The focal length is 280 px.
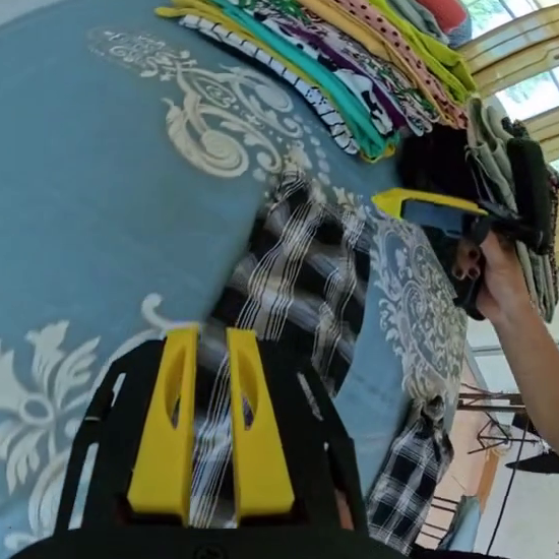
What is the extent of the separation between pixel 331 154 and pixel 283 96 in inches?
4.58

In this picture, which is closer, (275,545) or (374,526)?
(275,545)

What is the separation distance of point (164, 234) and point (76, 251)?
7.5 cm

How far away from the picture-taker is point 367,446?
0.322m

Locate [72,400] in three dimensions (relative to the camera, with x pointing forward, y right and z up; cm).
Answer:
(14.9, -14.3, -8.1)

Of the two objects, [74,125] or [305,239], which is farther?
[305,239]

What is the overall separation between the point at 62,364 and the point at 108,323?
0.151 feet

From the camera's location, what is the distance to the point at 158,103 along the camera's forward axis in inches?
10.45

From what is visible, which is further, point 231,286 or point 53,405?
point 231,286

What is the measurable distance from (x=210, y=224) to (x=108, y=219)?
9.3 centimetres

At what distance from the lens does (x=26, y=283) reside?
0.151m

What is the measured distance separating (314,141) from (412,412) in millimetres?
420

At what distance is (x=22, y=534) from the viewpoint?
0.287 ft

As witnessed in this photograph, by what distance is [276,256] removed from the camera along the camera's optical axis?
0.283 meters

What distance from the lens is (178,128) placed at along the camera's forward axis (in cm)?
27.1

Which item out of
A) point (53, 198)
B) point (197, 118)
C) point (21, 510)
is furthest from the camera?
point (197, 118)

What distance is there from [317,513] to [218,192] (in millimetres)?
273

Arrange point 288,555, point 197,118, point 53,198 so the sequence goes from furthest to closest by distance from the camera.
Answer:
point 197,118 > point 53,198 > point 288,555

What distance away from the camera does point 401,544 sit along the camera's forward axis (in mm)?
319

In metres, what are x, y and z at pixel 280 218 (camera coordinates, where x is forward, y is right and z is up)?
(0.306, 0.002, 0.065)

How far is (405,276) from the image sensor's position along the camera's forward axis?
0.459m

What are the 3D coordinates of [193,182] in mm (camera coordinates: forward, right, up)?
(263, -78, 96)

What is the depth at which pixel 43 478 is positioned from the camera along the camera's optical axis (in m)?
0.116
